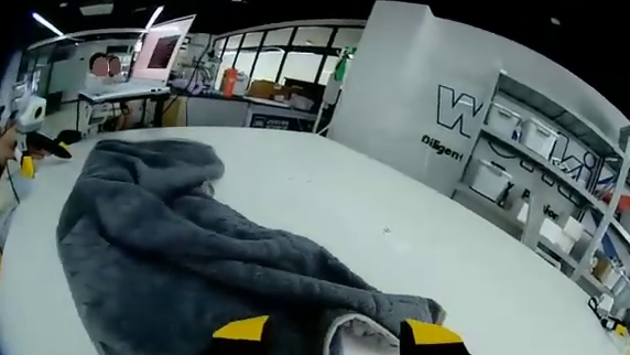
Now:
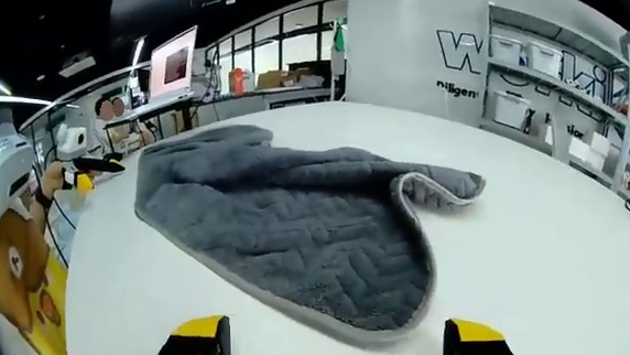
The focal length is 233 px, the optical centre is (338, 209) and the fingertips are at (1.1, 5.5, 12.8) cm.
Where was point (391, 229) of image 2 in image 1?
out of view
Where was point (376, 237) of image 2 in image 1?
out of view
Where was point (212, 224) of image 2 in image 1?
[110, 314]
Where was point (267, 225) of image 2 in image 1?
[168, 340]
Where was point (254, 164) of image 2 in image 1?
[170, 240]
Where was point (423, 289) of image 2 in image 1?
out of view
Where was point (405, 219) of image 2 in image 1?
out of view
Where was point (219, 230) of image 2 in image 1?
[115, 327]
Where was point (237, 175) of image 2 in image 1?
[150, 247]
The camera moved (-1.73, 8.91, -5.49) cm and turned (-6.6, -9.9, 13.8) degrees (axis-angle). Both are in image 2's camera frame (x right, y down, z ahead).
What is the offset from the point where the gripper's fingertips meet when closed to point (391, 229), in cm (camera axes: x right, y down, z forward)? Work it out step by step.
Same point in image 1: out of view, so can't triangulate
Depth by eye ≈ 19.7 cm
Right of the camera ≈ 4.6 cm
Down from the camera ≈ 1.8 cm
Offset = (right, down, depth) - fingertips = (4.6, 1.8, 19.7) - (1.1, 5.5, 12.8) = (3.5, -3.7, 6.9) cm
Between the fingers? no
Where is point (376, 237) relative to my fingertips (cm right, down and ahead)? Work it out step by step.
Same point in image 1: out of view, so can't triangulate
Depth by eye ≈ 18.9 cm
Right of the camera = (x - centre x) × depth / focal length = (376 - 338) × 18.9 / 233 = 3.1 cm
Down from the camera = (y - centre y) × depth / focal length = (237 - 209) × 18.9 / 233 = 2.3 cm
Offset = (right, down, depth) - fingertips = (3.1, 2.3, 18.9) - (1.1, 5.5, 12.8) = (2.0, -3.2, 6.1) cm
Between the fingers? no
